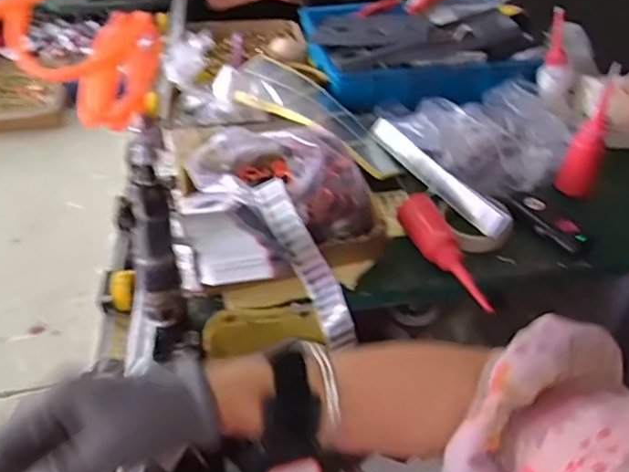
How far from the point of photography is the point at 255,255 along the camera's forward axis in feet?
1.850

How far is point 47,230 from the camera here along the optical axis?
834mm

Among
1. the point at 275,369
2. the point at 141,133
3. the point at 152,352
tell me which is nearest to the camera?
the point at 275,369

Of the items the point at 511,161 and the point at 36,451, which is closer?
the point at 36,451

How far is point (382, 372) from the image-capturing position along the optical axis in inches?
14.54

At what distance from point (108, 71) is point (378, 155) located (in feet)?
1.430

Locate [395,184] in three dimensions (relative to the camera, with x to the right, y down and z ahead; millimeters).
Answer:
(113, -71, 777)

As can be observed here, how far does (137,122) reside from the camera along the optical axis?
0.526 metres

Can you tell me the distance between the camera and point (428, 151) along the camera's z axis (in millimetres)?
732

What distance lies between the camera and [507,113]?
802mm

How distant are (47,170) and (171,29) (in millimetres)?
458

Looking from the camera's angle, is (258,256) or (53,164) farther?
(53,164)

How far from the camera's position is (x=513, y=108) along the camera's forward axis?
801 millimetres

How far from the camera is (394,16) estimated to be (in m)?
0.984

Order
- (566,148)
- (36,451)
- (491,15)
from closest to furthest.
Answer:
(36,451) → (566,148) → (491,15)

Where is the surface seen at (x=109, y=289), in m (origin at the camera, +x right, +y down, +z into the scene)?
(-0.241, 0.063, 0.681)

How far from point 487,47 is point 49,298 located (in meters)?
0.727

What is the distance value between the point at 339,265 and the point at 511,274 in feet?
0.686

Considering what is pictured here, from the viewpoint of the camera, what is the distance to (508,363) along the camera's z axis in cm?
32.9

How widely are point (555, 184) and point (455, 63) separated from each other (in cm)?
23.8

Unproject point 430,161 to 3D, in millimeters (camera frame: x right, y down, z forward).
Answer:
(151, -98, 731)

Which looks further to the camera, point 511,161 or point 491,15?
point 491,15

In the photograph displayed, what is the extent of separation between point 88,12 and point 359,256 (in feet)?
3.278
